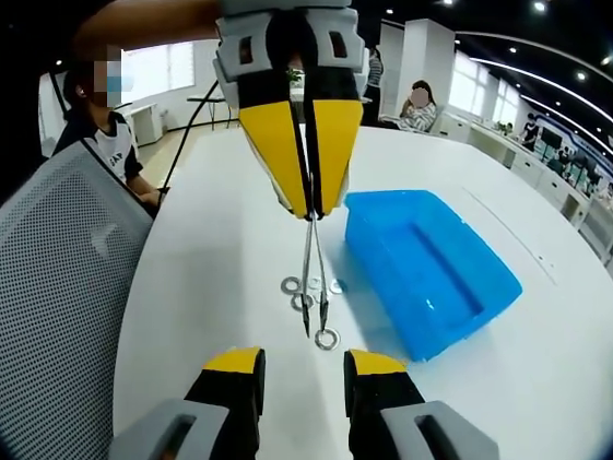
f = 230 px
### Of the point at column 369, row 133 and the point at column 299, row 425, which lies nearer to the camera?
point at column 299, row 425

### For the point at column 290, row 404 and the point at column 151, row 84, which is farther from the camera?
point at column 151, row 84

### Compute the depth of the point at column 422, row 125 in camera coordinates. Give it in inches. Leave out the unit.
70.3

